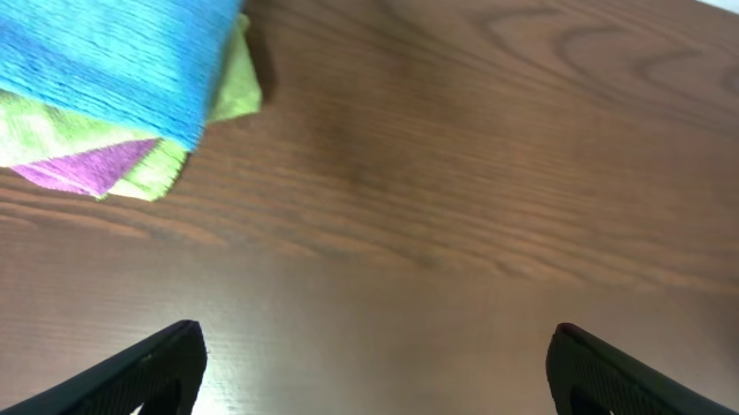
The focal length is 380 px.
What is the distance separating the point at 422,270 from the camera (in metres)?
0.34

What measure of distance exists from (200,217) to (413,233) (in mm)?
180

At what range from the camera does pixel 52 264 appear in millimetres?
272

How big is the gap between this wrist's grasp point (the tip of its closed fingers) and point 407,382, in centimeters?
26.5

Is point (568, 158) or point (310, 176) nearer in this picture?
point (310, 176)

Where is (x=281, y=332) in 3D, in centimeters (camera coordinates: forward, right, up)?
(30.7, -7.5, -10.2)

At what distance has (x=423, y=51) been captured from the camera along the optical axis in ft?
1.16

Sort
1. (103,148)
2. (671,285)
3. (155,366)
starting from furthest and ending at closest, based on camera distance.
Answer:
(671,285), (103,148), (155,366)

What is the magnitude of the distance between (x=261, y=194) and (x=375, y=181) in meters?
0.10

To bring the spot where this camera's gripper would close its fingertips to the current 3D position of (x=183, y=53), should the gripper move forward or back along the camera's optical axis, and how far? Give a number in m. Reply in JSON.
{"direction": "forward", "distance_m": 0.111}

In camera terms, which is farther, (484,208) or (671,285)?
(671,285)

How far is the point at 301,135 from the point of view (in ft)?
1.06

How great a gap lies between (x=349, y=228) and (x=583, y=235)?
0.24 meters

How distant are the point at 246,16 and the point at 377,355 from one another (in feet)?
1.02

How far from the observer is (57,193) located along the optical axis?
275 millimetres

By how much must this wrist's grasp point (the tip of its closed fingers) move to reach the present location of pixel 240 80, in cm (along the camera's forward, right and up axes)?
(15.7, -8.8, 12.0)

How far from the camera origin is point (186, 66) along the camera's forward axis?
0.683 feet

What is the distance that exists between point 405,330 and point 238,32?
10.64 inches

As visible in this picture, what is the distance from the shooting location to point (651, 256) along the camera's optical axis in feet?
1.32

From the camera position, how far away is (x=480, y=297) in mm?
352

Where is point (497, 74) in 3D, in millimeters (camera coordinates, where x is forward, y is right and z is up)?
(372, 124, 134)

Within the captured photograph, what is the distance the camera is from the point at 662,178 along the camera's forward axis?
0.41 m

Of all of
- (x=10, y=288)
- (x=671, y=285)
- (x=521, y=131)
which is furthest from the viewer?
(x=671, y=285)

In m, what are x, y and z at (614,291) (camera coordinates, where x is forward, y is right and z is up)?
(0.389, 0.254, -0.087)

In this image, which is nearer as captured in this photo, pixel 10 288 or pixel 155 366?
pixel 155 366

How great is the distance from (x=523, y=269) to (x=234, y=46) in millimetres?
315

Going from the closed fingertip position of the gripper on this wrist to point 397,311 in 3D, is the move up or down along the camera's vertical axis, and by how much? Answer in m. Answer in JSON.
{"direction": "down", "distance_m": 0.058}
